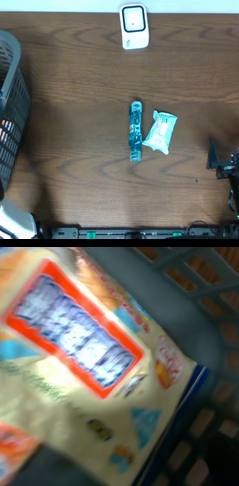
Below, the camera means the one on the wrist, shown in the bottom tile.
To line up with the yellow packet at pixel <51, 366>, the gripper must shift left.
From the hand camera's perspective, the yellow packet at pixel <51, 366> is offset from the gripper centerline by nine millimetres up.
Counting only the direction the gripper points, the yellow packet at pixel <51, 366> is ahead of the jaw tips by fifty-eight millimetres.
